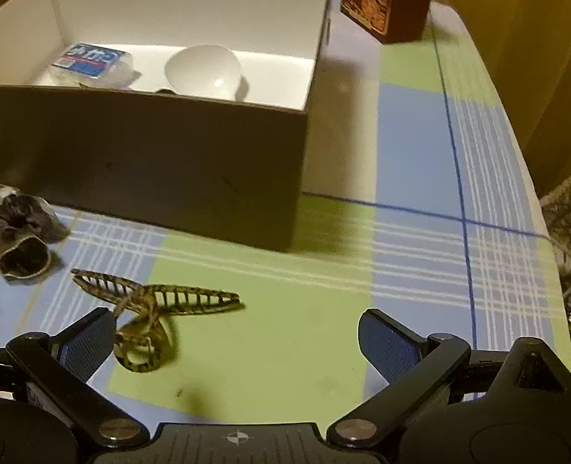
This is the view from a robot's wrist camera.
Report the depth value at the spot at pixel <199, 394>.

It's about 213 millimeters away.

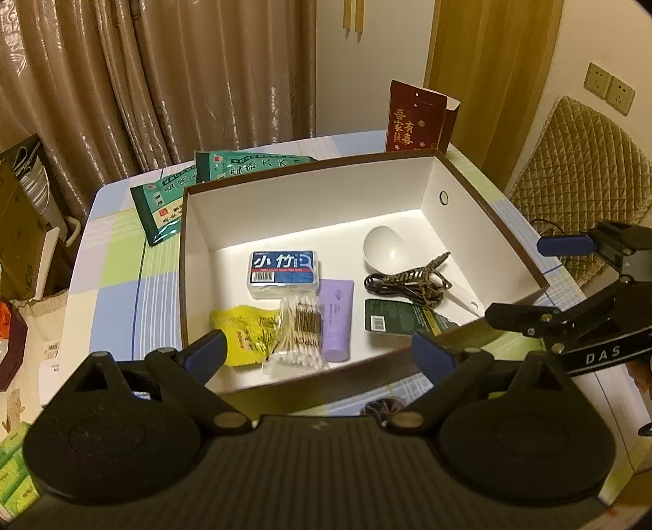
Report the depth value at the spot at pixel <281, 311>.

It's about 329 millimeters away.

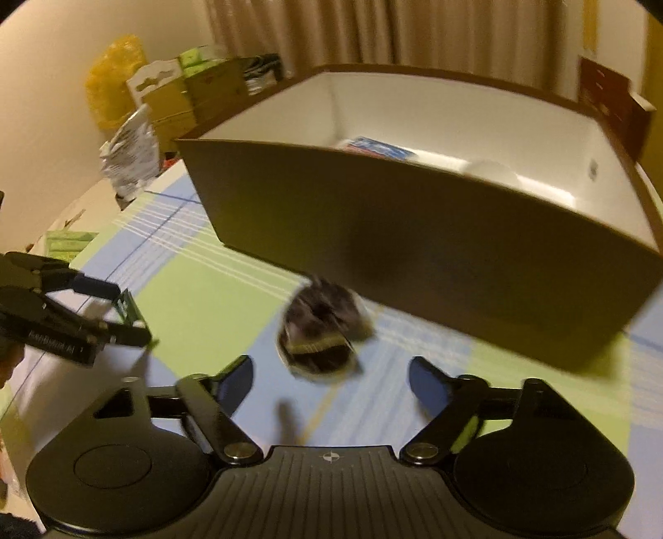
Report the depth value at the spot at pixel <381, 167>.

It's about 140 millimeters away.

